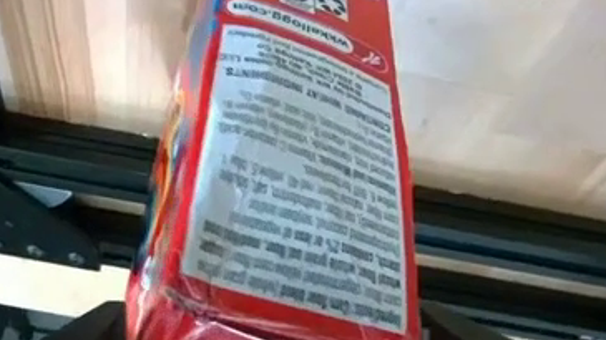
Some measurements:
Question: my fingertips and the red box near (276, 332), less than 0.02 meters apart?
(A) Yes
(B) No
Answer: (B)

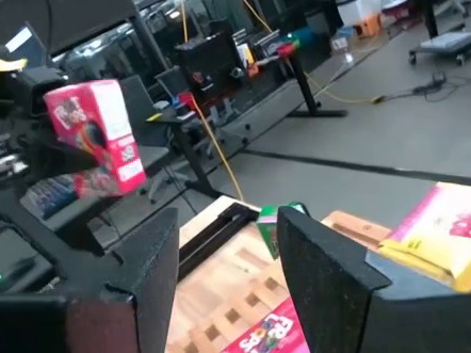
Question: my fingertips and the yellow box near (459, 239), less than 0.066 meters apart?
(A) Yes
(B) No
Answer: (B)

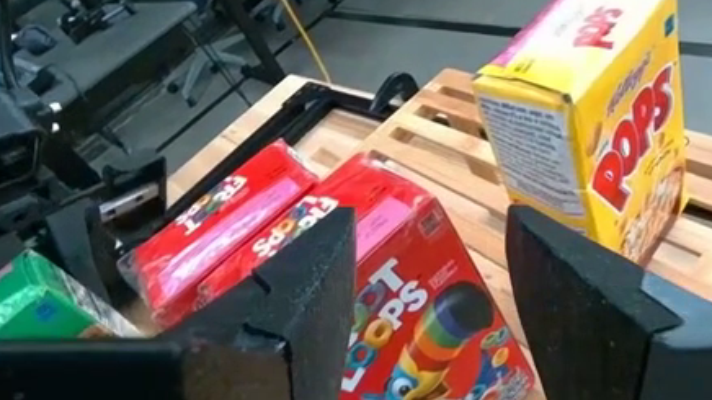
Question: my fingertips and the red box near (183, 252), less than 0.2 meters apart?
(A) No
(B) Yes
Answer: (B)

